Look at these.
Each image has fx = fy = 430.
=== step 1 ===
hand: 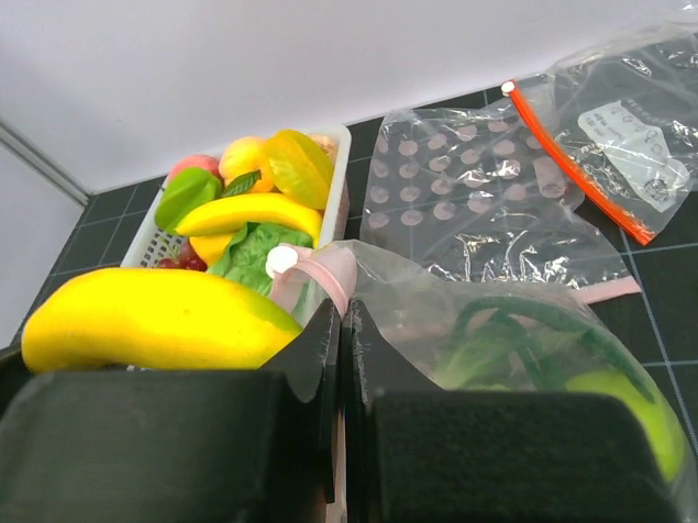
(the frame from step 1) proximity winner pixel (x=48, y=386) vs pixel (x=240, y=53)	Pixel (x=48, y=386)
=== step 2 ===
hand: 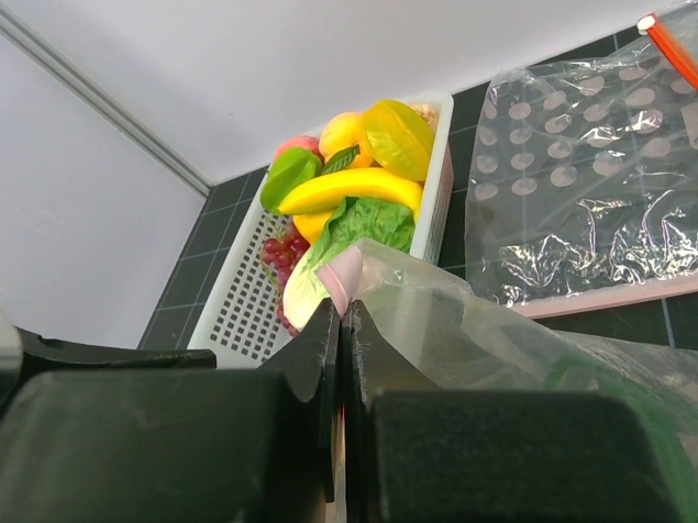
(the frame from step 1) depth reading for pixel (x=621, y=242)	41 centimeters
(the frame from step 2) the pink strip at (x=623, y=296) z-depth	35 centimeters
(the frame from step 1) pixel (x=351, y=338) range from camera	11 centimeters
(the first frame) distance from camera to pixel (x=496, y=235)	46 centimeters
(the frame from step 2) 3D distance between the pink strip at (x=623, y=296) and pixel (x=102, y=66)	85 centimeters
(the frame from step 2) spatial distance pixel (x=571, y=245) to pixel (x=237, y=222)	56 centimeters
